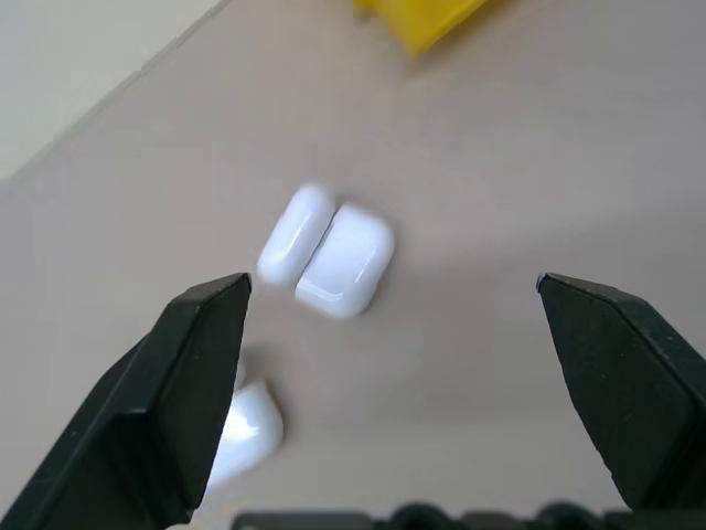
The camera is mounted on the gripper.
Identify whichever of point (619, 466) and the white case seen at (328, 251) lies farther from the camera. Answer in a sentence.
Answer:
The white case seen at (328, 251) is further.
40 cm — is point (13, 165) closer than that to the camera?
Answer:
yes
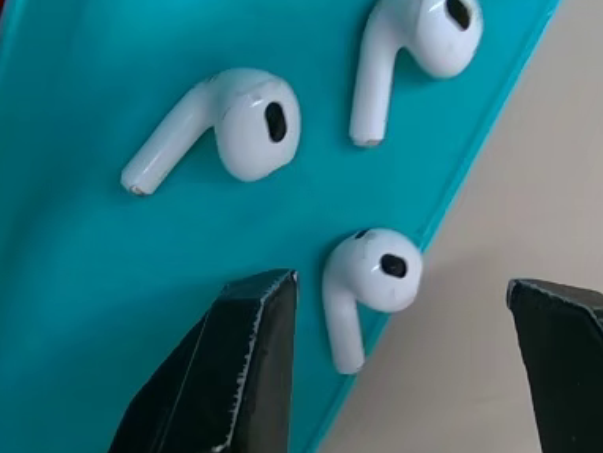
Identify whichever of point (327, 234) and point (262, 160) lies farther from the camera. Answer in a sentence.
Answer:
Point (327, 234) is further.
6 cm — is point (54, 196) closer than that to the camera?
Answer:
no
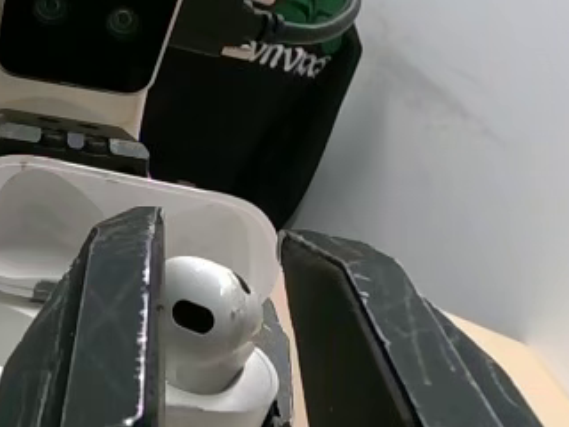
Identify whichever of point (175, 360) and point (491, 388) lies farther from the camera. Answer in a sentence.
Answer:
Point (175, 360) is further.
17 cm — is the earbuds seen at (208, 303) closer than that to the camera?
Answer:
yes
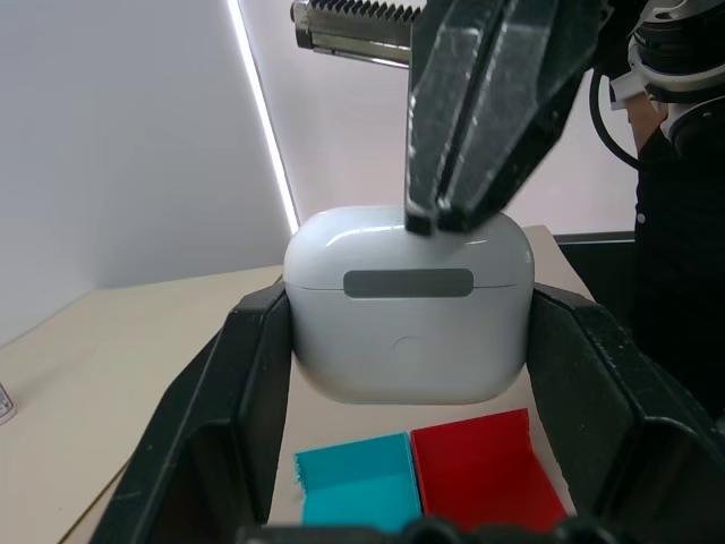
Identify whichever of point (410, 138) and the closed white case seen at (408, 305) lies farther from the camera. Answer in a sentence.
Answer:
The closed white case seen at (408, 305) is further.
12 cm — is point (366, 458) closer than that to the camera?
Answer:
no
